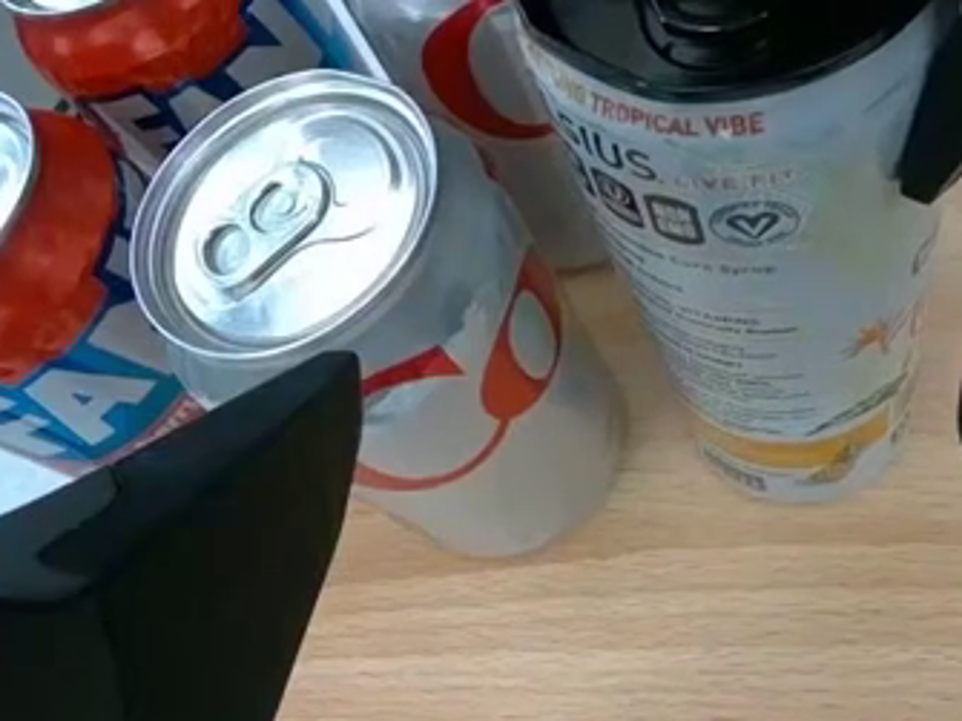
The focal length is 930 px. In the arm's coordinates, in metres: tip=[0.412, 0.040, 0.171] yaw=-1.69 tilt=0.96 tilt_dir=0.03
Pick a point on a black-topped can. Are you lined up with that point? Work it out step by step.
Black-topped can: pixel (748, 133)
Spot straight below the gripper: (733, 616)
Offset right in the image: about 0.015 m
Offset up in the image: about 0.022 m
Image right, in the arm's axes = (cos(yaw), sin(yaw)) = (cos(-1.69), sin(-1.69)) = (-0.119, -0.993)
Image up, in the arm's axes = (-sin(yaw), cos(yaw)) = (0.993, -0.119)
Move = offset right * image right + offset up * image up = 0.015 * (-0.119, -0.993) + 0.022 * (0.993, -0.119) = (0.020, -0.018) m
Target = tip + move = (0.412, 0.040) + (0.020, -0.018) = (0.432, 0.022) m
Length of the move = sqrt(0.020^2 + (-0.018)^2) = 0.027 m
Lined up (within 0.02 m)? 0.027 >= 0.02, so no
